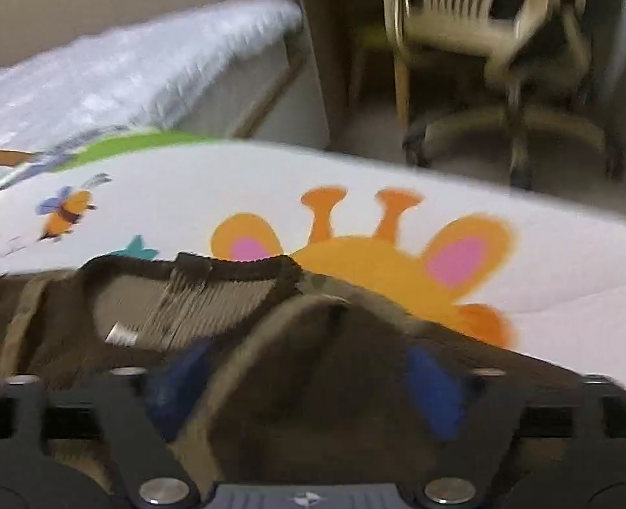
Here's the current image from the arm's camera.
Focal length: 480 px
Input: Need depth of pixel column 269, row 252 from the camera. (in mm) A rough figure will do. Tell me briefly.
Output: Maybe 285 mm.
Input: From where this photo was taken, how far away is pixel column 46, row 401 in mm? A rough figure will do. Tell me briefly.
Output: It's roughly 77 mm from the lens.
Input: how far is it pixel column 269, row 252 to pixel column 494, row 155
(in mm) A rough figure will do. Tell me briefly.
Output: ~1147 mm
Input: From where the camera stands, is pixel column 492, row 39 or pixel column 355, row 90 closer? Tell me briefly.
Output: Pretty sure it's pixel column 492, row 39.
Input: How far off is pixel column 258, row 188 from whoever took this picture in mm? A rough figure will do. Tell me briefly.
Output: I'd say 335 mm.
